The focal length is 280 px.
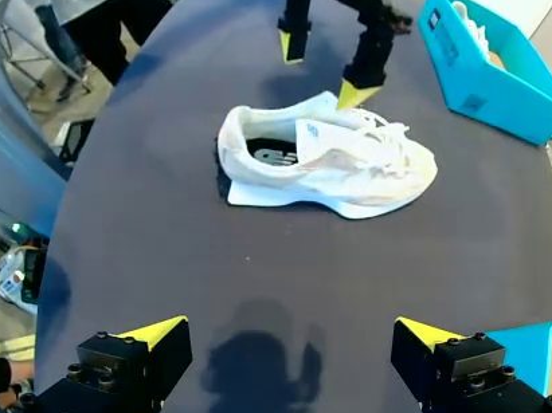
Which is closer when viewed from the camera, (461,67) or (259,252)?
(259,252)

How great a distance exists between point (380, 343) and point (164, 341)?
0.297 meters

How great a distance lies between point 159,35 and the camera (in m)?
0.513

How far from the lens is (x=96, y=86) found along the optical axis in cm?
148.5

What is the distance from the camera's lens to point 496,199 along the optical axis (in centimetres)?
38.5

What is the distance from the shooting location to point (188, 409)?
26.2 centimetres

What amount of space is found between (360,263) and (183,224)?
0.231 metres

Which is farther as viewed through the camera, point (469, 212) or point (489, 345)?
point (469, 212)

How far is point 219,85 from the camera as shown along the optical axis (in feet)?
1.466

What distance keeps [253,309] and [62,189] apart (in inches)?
27.41

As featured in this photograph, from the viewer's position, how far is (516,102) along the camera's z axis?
0.371 m

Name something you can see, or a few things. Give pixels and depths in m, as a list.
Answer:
- sneaker [328, 158]: 0.272 m

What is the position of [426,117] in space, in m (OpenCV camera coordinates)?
(0.268, -0.165, 0.441)

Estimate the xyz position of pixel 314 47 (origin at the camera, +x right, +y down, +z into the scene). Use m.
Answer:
(0.073, -0.318, 0.498)

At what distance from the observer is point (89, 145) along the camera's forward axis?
397 mm

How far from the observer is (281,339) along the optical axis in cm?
30.2

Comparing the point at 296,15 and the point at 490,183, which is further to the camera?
the point at 490,183

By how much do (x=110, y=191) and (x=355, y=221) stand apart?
35.0 cm
